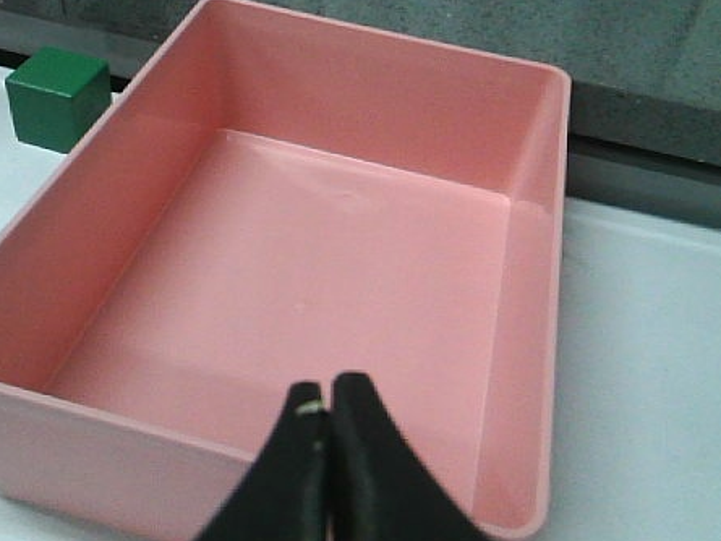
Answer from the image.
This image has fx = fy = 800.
I'm trying to tell which is farther from the camera, point <200, 193> or point <216, 460>.
Answer: Point <200, 193> sits farther back.
From this vantage point, how far off is point <512, 402>?
Answer: About 14.7 in from the camera.
What distance separates point <164, 101> from the camera?
Answer: Roughly 18.4 in.
If you measured straight from point <12, 88> to point <200, 193> with a ruler, what would you get?
Answer: Roughly 5.5 in in a straight line.
How far is point <512, 402> away from point <164, 101>?
Answer: ~10.3 in
